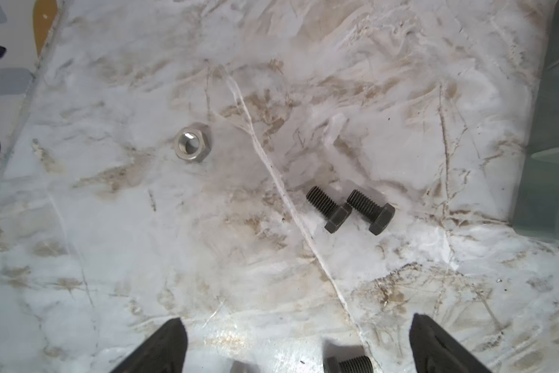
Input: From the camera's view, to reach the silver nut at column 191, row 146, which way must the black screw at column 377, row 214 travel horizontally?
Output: left
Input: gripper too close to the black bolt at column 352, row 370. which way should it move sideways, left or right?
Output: left
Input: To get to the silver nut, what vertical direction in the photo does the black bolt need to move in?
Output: up
